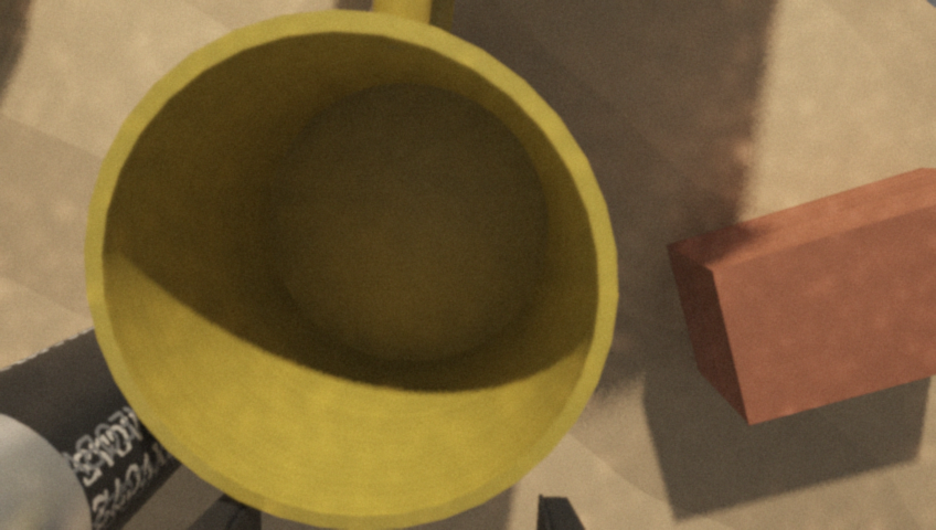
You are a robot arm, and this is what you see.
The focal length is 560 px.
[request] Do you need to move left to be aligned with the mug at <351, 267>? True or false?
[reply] True.
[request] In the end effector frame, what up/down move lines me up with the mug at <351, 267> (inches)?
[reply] 1.5 up
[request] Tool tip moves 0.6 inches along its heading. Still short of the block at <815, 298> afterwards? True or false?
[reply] True.
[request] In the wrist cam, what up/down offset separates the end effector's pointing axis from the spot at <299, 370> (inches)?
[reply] 0.7 up
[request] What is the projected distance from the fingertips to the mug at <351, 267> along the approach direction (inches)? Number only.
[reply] 2.5
